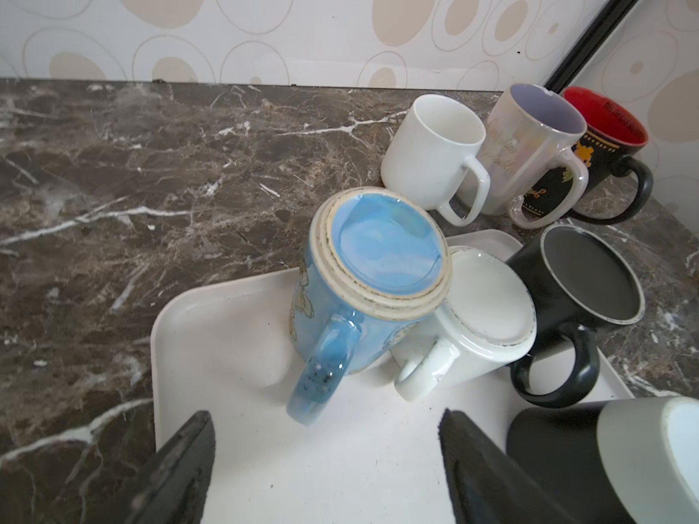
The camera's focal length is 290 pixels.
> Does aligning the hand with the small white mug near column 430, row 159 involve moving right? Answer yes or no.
yes
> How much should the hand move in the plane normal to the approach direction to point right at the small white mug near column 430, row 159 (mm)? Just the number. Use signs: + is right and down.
107, -42
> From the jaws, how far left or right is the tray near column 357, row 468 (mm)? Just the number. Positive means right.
21
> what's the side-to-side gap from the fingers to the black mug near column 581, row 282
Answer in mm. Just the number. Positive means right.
180
